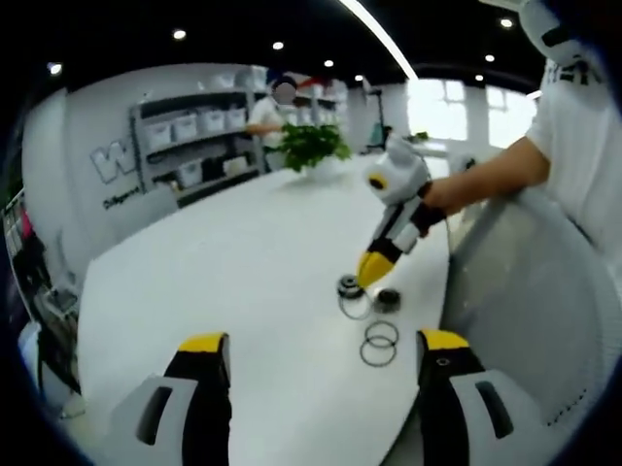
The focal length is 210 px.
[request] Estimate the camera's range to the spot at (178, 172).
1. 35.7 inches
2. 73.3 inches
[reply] 2.
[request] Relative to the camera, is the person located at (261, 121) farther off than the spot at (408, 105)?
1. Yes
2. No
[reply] 2.
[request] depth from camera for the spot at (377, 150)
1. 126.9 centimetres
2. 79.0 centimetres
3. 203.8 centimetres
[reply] 3.
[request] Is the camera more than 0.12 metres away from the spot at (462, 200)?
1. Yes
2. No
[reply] 1.
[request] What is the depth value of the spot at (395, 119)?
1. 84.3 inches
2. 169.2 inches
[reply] 2.
